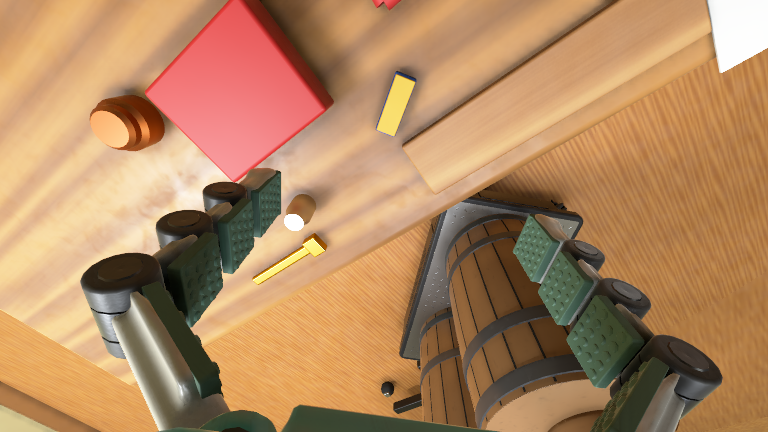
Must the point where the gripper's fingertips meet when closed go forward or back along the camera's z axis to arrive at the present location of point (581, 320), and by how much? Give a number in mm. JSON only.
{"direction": "back", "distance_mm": 46}

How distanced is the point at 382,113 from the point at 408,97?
0.030 m

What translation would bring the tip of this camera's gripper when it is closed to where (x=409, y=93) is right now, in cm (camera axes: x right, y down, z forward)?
(1.6, -11.7, 15.1)

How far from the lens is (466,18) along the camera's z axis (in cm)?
28.2

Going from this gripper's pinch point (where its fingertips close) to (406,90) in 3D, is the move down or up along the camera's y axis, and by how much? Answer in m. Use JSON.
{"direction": "up", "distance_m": 0.119}

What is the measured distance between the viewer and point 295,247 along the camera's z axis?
0.415 metres

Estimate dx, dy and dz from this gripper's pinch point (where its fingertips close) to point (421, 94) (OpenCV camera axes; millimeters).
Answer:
(29, -122, 166)

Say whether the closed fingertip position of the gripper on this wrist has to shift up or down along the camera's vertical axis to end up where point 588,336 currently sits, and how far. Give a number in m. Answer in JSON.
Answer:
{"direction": "down", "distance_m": 0.040}

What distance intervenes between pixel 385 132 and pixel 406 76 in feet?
0.184

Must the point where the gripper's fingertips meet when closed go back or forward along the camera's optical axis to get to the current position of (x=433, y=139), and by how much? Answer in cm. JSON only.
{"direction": "forward", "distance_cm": 17.5}

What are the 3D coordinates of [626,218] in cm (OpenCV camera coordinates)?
(93.3, 1.0, 119.5)

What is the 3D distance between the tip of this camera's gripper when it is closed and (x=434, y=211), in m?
0.237

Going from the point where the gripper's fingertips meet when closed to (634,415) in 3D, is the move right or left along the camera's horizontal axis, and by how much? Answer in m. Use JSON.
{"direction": "right", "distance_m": 0.043}

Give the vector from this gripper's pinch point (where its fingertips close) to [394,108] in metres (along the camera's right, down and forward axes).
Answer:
(0.001, -0.105, 0.158)

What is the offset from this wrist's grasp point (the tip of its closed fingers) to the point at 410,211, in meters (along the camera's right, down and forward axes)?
(0.023, -0.004, 0.232)

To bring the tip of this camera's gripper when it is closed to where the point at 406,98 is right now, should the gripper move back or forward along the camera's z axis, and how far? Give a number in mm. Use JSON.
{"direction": "forward", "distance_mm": 153}

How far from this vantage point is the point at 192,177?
1.217ft

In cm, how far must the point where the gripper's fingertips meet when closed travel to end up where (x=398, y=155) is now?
20.9

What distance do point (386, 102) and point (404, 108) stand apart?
0.019 metres

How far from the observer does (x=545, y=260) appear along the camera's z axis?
0.428ft
